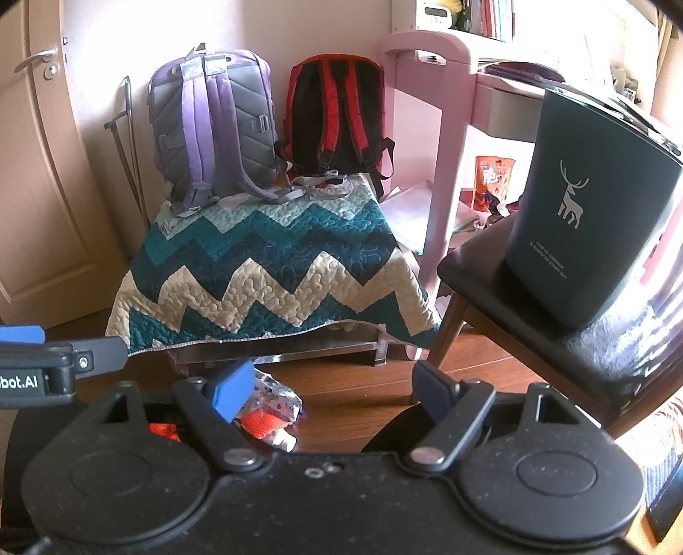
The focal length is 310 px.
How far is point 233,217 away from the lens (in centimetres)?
74.7

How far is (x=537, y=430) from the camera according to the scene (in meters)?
0.060

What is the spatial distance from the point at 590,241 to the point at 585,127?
0.141 m

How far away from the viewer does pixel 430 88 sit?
1.799 ft

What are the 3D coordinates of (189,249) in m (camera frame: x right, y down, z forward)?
(-0.326, -0.093, 0.656)

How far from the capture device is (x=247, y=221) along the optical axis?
72.8cm

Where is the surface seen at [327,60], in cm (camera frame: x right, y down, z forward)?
(-2.2, -62.3, 69.6)

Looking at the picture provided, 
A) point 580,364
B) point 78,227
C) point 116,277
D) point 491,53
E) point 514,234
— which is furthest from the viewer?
point 116,277

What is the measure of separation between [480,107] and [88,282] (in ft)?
4.323

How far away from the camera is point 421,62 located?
1.845 feet

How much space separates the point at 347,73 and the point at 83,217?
0.951 meters

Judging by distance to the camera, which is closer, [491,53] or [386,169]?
[491,53]

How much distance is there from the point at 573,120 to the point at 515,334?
1.012 ft

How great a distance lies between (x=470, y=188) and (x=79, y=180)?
4.372 ft

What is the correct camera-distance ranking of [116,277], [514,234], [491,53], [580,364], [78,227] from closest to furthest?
1. [580,364]
2. [514,234]
3. [491,53]
4. [78,227]
5. [116,277]

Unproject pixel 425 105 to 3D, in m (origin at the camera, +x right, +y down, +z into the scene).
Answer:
(0.278, -0.573, 0.837)

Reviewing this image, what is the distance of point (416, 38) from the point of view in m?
0.476

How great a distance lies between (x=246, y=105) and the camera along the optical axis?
64.0 centimetres

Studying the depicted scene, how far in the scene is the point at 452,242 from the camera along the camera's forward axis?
2.850ft

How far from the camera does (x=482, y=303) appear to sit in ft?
1.462

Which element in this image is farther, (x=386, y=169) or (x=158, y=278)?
(x=386, y=169)

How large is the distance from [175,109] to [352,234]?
0.522 meters
